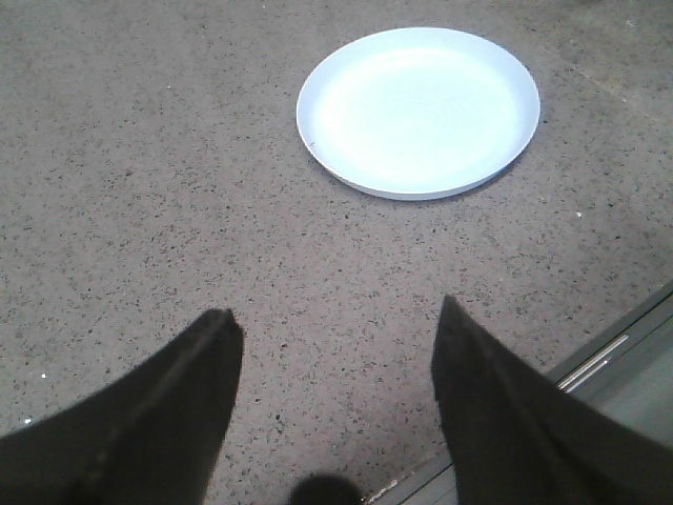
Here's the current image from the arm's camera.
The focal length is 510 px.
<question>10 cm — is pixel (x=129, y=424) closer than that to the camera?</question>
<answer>Yes</answer>
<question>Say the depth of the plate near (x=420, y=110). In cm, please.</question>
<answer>Approximately 41.0 cm</answer>
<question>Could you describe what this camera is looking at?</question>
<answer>The camera looks down at a speckled brownish-grey countertop with a round white plate near the top. Two dark, blurry gripper fingers reach in from the bottom. A darker, smooth strip runs along the lower right, past the edge of the counter.</answer>
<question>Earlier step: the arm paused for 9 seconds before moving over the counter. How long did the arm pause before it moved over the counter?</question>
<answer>It paused for 9 seconds.</answer>
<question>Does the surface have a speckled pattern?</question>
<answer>Yes, it is covered in small speckles.</answer>
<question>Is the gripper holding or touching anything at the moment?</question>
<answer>No, nothing is visible between its open fingers.</answer>
